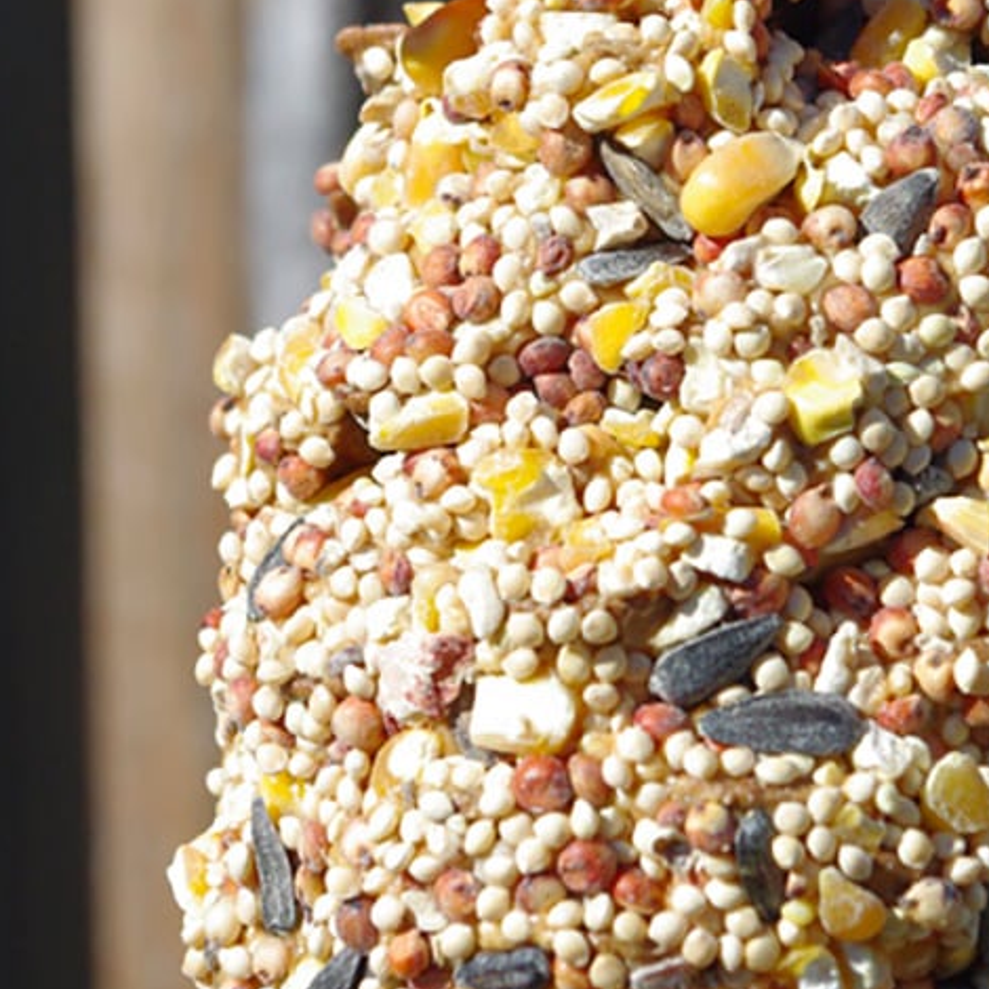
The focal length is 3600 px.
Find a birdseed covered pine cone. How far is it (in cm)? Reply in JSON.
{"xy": [737, 638], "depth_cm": 22.6}
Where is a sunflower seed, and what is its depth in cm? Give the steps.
Position in the image: (785, 722)
Opposite edges: (699, 724), (868, 722)
Size in pixels = √((868 - 699)² + (724 - 722)²) = 169 px
Actual size ≈ 1.0 cm
Distance from the camera = focal length × actual size / size in pixels = 3600 × 1.0 / 169 = 21.3 cm
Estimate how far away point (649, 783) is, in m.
0.226
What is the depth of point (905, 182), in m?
0.233
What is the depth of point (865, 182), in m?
0.233
